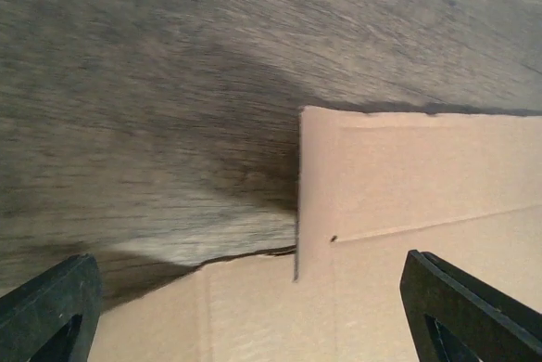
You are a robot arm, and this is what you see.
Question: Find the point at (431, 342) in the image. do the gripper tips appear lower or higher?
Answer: Higher

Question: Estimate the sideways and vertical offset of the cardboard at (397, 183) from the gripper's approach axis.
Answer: Right by 8cm and down by 3cm

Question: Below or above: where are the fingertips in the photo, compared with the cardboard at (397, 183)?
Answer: Below

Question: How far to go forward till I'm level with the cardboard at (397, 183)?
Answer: 9cm

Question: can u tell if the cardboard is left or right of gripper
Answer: Right

